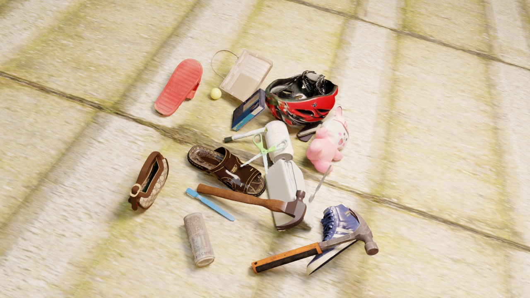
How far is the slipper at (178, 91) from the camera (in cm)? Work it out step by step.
Edge pixels: (197, 61), (164, 116)
Physical size across the line of sight ≈ 22.6 cm
Size in pixels = sqrt((197 - 164)^2 + (116 - 61)^2) = 64 px
Focal length ≈ 380 px
Depth = focal length * physical size / size in pixels = 380 * 22.6 / 64 = 134.2 cm
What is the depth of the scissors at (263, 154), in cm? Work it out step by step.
Edge pixels: (280, 140), (265, 174)
Physical size across the line of sight ≈ 11.2 cm
Size in pixels = sqrt((280 - 265)^2 + (174 - 140)^2) = 37 px
Depth = focal length * physical size / size in pixels = 380 * 11.2 / 37 = 115.0 cm
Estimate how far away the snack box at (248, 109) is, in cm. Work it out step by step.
Edge pixels: (231, 124), (265, 95)
Physical size across the line of sight ≈ 14.7 cm
Size in pixels = sqrt((265 - 231)^2 + (124 - 95)^2) = 45 px
Depth = focal length * physical size / size in pixels = 380 * 14.7 / 45 = 124.1 cm
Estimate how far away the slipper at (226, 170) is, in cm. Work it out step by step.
Edge pixels: (192, 146), (264, 191)
Physical size across the line of sight ≈ 25.3 cm
Size in pixels = sqrt((264 - 192)^2 + (191 - 146)^2) = 85 px
Depth = focal length * physical size / size in pixels = 380 * 25.3 / 85 = 113.1 cm
